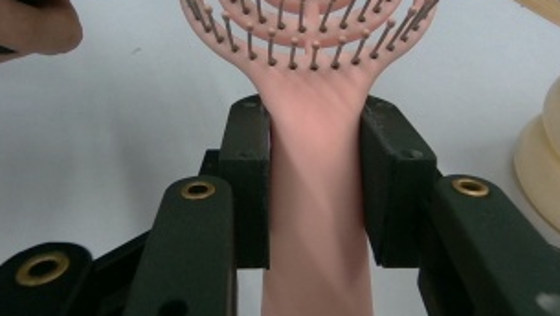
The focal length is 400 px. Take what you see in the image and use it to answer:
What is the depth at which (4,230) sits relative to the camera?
0.633 ft

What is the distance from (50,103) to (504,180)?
28.2 cm

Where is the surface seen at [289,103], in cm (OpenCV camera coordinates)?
(0.2, -1.3, 9.7)

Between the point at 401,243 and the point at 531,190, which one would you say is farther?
the point at 531,190

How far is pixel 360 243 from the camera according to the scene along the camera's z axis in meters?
0.10

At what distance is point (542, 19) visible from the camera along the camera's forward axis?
0.37 metres

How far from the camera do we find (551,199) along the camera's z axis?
7.89 inches

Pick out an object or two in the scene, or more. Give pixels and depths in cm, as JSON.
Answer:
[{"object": "handle", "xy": [316, 193], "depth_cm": 9.4}]

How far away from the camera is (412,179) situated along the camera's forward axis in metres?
0.08

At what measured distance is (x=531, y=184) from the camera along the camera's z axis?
211mm

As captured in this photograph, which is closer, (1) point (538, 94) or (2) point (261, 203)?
(2) point (261, 203)

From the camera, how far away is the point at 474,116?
0.27 metres

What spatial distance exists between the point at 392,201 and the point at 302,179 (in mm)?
22

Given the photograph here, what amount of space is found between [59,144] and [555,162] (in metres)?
0.27

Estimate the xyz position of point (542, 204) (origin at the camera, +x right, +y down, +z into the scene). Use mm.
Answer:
(136, 24, 206)

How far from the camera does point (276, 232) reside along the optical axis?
0.10m

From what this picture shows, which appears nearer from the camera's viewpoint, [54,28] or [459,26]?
[54,28]

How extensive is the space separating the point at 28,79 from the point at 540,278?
0.999ft
